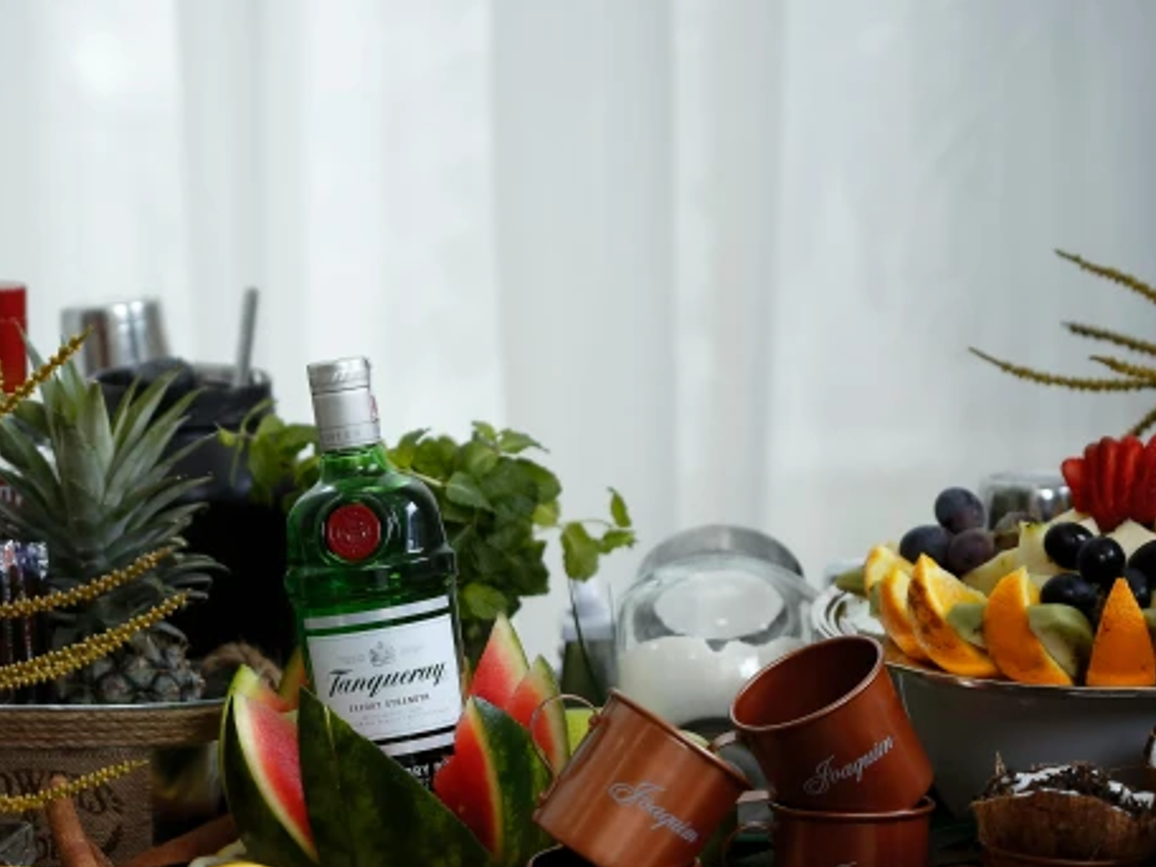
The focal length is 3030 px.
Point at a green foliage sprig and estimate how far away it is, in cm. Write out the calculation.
Location: (470, 508)
Edges: (226, 432), (632, 543)
Span in the image = sqrt((632 - 226)^2 + (543 - 432)^2) = 421 px
True span: about 24.2 cm
Depth = focal length * true span / span in the image = 3030 * 24.2 / 421 = 174.2 cm
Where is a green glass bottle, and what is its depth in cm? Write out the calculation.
Location: (376, 584)
Edges: (330, 361), (417, 777)
Span in the image = sqrt((417 - 330)^2 + (777 - 361)^2) = 425 px
True span: about 21.6 cm
Depth = focal length * true span / span in the image = 3030 * 21.6 / 425 = 154.0 cm
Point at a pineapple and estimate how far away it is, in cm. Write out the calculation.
Location: (107, 526)
Edges: (69, 366), (148, 700)
Span in the image = sqrt((148 - 69)^2 + (700 - 366)^2) = 343 px
True span: about 19.0 cm
Depth = focal length * true span / span in the image = 3030 * 19.0 / 343 = 167.8 cm
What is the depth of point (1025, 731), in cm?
152.1
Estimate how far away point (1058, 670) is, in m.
1.508
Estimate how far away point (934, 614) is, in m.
1.553
